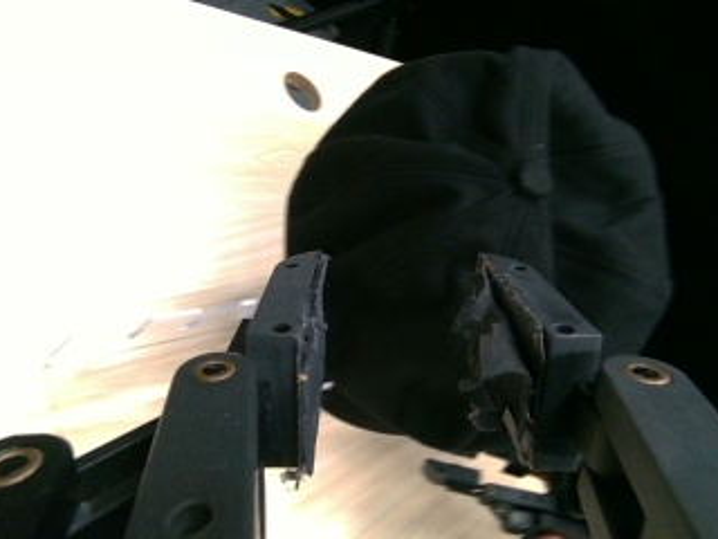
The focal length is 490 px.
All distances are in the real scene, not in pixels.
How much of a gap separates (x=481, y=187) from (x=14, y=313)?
0.264 metres

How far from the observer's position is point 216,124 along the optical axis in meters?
0.429

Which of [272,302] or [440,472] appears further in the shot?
[440,472]

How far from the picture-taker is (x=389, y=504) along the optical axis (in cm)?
40.2

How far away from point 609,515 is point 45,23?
1.455ft

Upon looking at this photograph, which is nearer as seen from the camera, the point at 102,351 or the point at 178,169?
the point at 102,351

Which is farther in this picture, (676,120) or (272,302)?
(676,120)

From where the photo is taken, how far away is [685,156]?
3.449ft

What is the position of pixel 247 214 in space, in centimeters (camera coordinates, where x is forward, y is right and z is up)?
(41.5, -9.5, 4.7)

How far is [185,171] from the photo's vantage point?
0.388 metres

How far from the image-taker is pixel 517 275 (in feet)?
0.324

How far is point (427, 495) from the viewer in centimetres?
43.5

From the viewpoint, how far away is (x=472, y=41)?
4.656ft

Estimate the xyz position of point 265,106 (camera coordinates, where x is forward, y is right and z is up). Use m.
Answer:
(0.481, -0.092, 0.161)

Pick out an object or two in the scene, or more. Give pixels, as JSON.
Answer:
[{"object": "crown button", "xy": [532, 176]}]

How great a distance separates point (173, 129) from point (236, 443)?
0.389m

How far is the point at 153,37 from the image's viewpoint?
417 millimetres

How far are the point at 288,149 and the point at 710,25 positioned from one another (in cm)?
103.8
